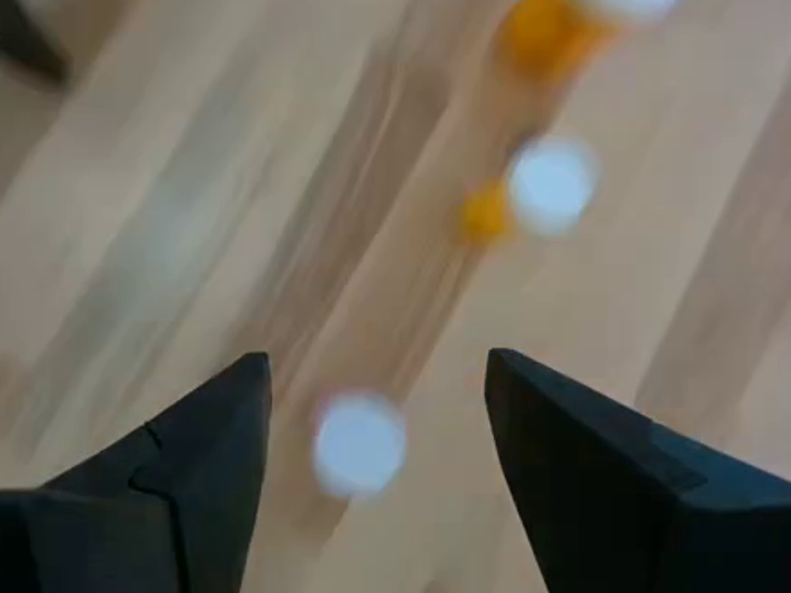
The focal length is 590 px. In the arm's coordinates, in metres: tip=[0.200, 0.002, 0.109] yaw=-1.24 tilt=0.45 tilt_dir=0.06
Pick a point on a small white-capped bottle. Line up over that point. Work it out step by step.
Small white-capped bottle: at (359, 444)
Going straight down, the gripper lands at: (309, 349)
Error right in the image: about 0.009 m
Error up in the image: about -0.026 m
Image right, in the arm's axes = (cos(yaw), sin(yaw)) = (cos(-1.24), sin(-1.24)) = (0.325, -0.946)
Image up, in the arm's axes = (-sin(yaw), cos(yaw)) = (0.946, 0.325)
Move = error right * image right + error up * image up = 0.009 * (0.325, -0.946) + (-0.026) * (0.946, 0.325) = (-0.022, -0.017) m
Target = tip + move = (0.200, 0.002) + (-0.022, -0.017) = (0.178, -0.015) m
Distance to move = sqrt((-0.022)^2 + (-0.017)^2) = 0.028 m
Already lined up (within 0.02 m)? 0.028 >= 0.02, so no
